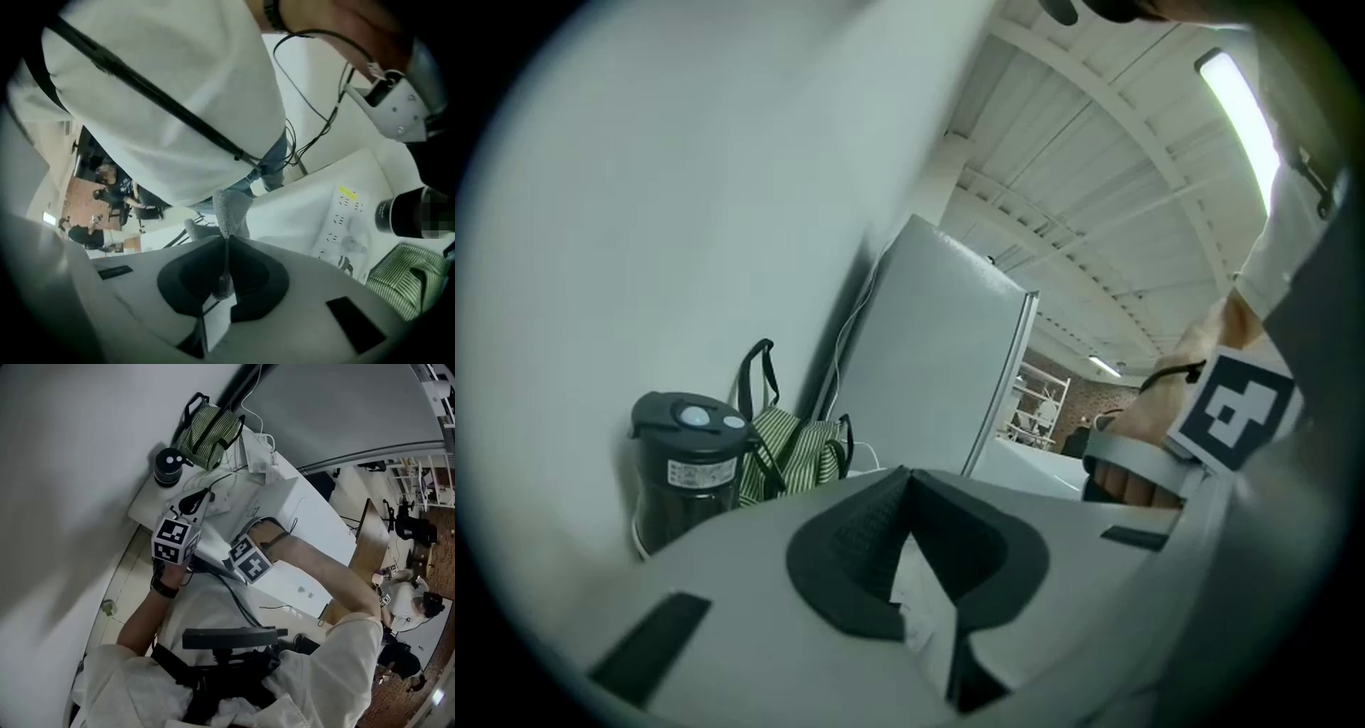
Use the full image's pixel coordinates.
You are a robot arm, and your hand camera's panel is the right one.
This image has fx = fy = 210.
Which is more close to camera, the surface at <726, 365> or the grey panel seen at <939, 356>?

Looks like the surface at <726, 365>.

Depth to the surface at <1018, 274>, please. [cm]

354.8 centimeters, roughly.

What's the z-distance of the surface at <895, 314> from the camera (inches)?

Looks like 28.3 inches.

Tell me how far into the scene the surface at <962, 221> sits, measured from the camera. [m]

Roughly 2.857 meters.

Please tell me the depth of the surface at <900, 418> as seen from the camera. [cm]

That's 76.6 centimeters.

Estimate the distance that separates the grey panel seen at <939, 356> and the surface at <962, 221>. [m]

approx 3.025 meters

